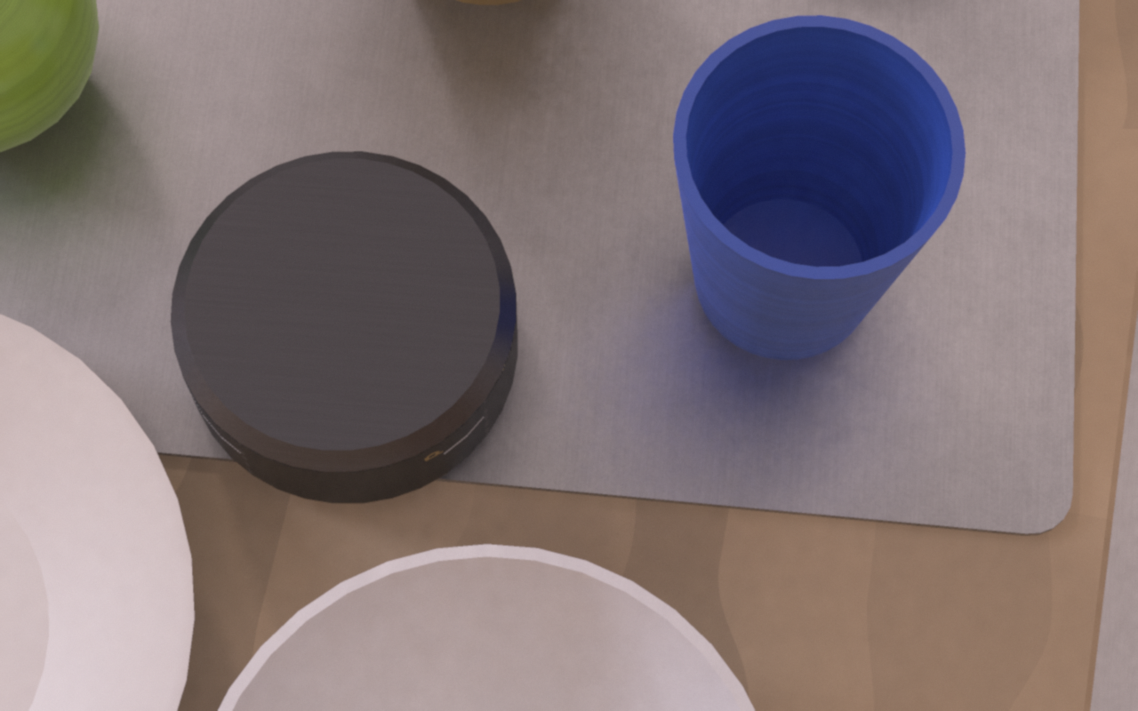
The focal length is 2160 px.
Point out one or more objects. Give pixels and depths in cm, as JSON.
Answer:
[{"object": "can", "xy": [347, 326], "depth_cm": 52.6}]

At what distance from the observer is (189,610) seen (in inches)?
20.36

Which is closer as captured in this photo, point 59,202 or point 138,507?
point 138,507

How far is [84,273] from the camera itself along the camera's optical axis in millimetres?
568

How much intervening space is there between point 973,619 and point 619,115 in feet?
0.538

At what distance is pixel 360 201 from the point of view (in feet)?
1.763

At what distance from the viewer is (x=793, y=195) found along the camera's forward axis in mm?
571

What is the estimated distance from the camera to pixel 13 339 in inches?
21.32

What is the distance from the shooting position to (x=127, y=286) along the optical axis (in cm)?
56.6

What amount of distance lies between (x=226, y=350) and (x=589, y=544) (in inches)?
4.07

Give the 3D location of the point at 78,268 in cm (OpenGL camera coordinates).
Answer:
(-12.9, 2.3, -56.8)

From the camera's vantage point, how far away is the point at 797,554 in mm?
545

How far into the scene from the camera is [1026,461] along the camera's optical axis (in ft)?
1.811

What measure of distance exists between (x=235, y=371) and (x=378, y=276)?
1.65 inches

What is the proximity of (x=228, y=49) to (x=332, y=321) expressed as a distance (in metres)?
0.106

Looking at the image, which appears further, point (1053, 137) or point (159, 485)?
point (1053, 137)

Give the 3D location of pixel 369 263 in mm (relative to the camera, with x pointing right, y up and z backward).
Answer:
(-49, 23, -531)
